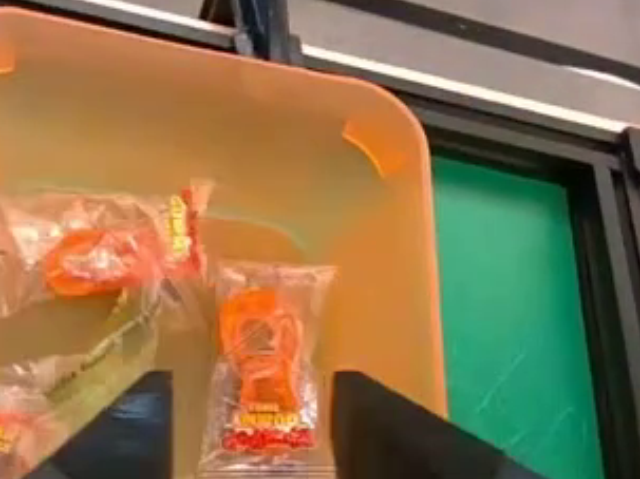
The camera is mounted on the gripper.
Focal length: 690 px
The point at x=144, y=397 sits 9 cm from the camera.
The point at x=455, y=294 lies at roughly 26 cm from the camera.
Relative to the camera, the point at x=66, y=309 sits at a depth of 20 cm.
